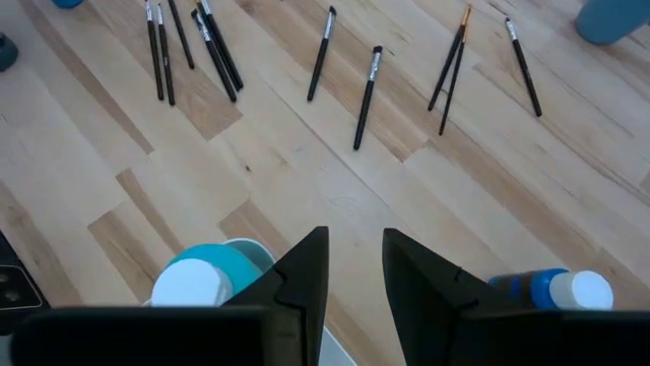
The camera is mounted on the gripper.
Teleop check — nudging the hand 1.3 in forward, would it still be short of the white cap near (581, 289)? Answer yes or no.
Yes
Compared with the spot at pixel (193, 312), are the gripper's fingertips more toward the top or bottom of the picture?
Top
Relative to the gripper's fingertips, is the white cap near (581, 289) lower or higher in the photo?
Lower
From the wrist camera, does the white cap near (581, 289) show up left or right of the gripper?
Right
